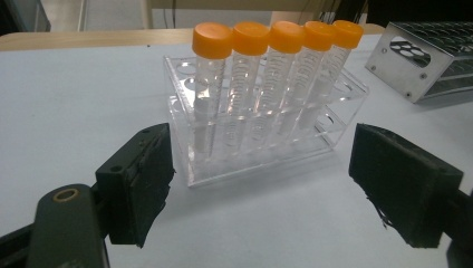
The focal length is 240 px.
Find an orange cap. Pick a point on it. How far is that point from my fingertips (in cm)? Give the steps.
Where the fingertips would meet: at (257, 138), depth ≈ 11.2 cm
Orange cap: at (212, 34), depth ≈ 12.0 cm
Forward = object depth - fingertip depth = 12.0 - 11.2 = 0.8 cm
Right of the fingertips ≈ -2.2 cm
Down from the fingertips ≈ -5.2 cm
Total distance = sqrt(forward^2 + right^2 + down^2) = sqrt(0.8^2 + (-2.2)^2 + (-5.2)^2) = 5.7 cm
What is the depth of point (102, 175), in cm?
6.2
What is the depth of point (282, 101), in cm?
17.9
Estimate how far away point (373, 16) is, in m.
1.323
